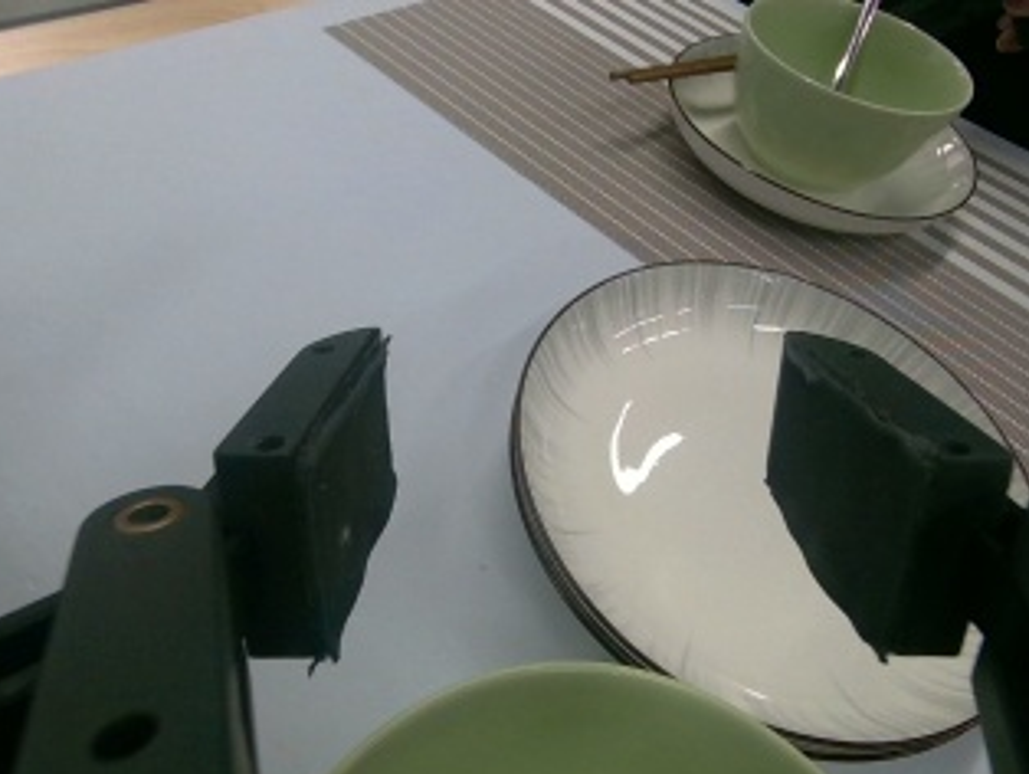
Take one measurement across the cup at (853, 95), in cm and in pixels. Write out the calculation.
Physical size ~ 11.7 cm
Opposite edges: (738, 95), (971, 95)
Size in the image = 971 - 738 = 233 px
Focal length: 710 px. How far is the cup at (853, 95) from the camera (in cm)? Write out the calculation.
Distance = focal length * physical size / size in the image = 710 * 11.7 / 233 = 35.7 cm
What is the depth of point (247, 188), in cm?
32.9
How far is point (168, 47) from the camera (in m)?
0.390
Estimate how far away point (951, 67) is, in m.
0.376
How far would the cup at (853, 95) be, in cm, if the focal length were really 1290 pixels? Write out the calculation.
Distance = focal length * physical size / size in the image = 1290 * 11.7 / 233 = 64.8 cm
